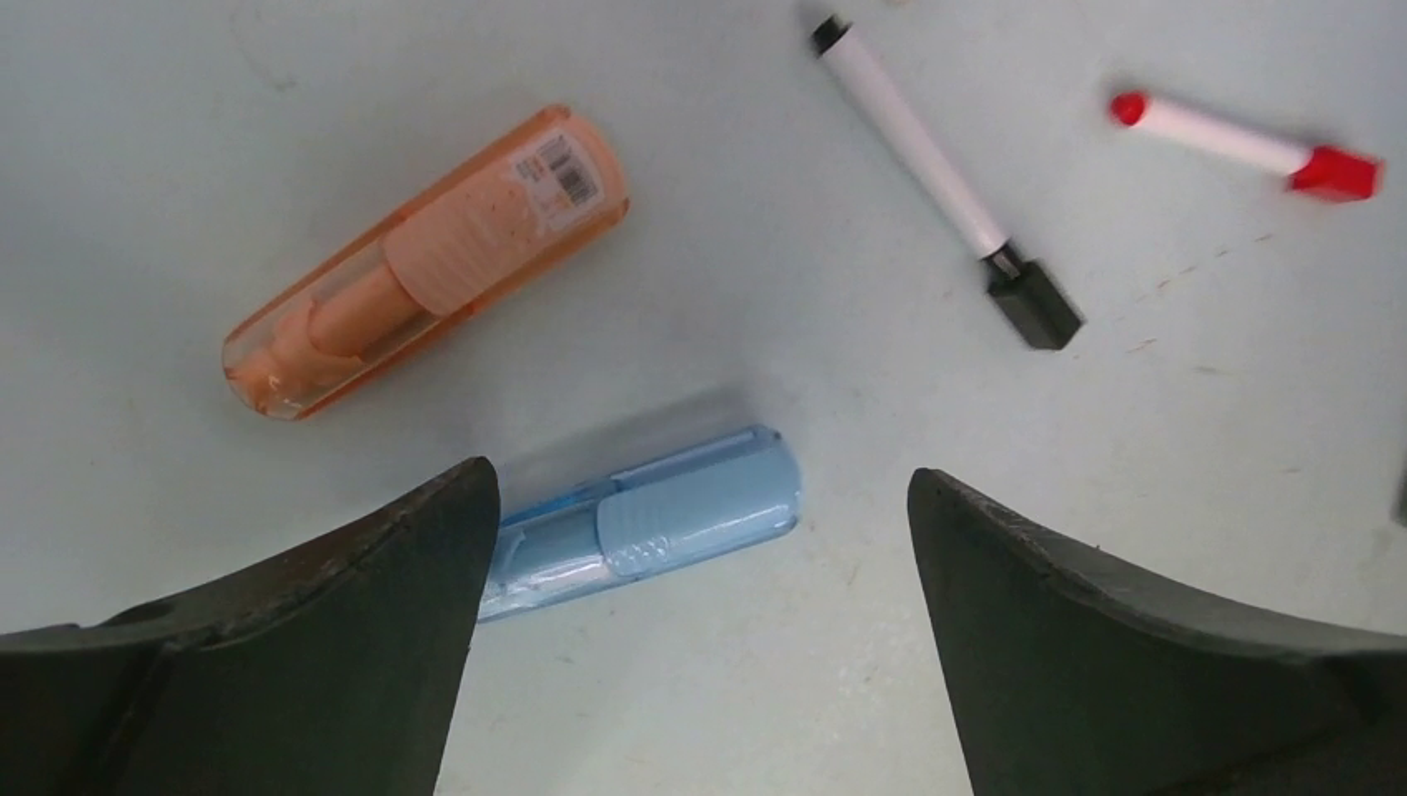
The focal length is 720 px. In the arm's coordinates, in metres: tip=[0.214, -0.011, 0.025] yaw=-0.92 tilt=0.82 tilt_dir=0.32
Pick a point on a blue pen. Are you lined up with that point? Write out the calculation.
Blue pen: pixel (705, 501)
Going straight down, the gripper lands at: (684, 474)
Offset right in the image ≈ 0.004 m
Offset up in the image ≈ -0.007 m
Image right, in the arm's axes = (cos(yaw), sin(yaw)) = (cos(-0.92), sin(-0.92)) = (0.606, -0.796)
Image up, in the arm's axes = (-sin(yaw), cos(yaw)) = (0.796, 0.606)
Move = offset right × image right + offset up × image up = 0.004 × (0.606, -0.796) + (-0.007) × (0.796, 0.606) = (-0.003, -0.007) m
Goal = tip + move = (0.214, -0.011) + (-0.003, -0.007) = (0.211, -0.018) m
Length of the move = √((-0.003)² + (-0.007)²) = 0.008 m
Lined up (within 0.02 m)? 0.008 < 0.02, so yes
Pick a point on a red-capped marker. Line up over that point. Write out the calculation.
Red-capped marker: pixel (1326, 173)
Going straight down, the gripper lands at: (684, 474)
Offset right in the image ≈ 0.209 m
Offset up in the image ≈ 0.077 m
Image right, in the arm's axes = (cos(yaw), sin(yaw)) = (cos(-0.92), sin(-0.92)) = (0.606, -0.796)
Image up, in the arm's axes = (-sin(yaw), cos(yaw)) = (0.796, 0.606)
Move = offset right × image right + offset up × image up = 0.209 × (0.606, -0.796) + 0.077 × (0.796, 0.606) = (0.188, -0.120) m
Goal = tip + move = (0.214, -0.011) + (0.188, -0.120) = (0.402, -0.131) m
Length of the move = √(0.188² + (-0.120)²) = 0.223 m
Already lined up (within 0.02 m)? 0.223 ≥ 0.02, so no
